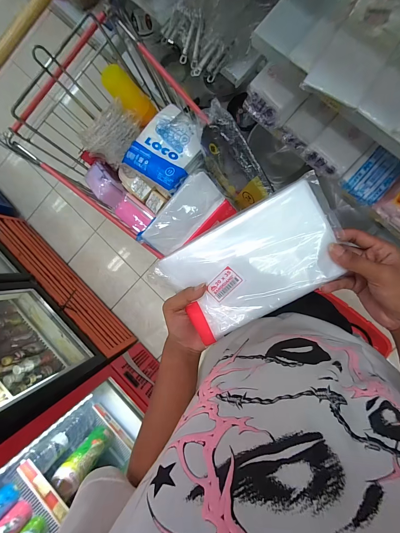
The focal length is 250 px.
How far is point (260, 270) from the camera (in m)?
0.311
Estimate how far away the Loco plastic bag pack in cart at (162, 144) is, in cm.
65.8
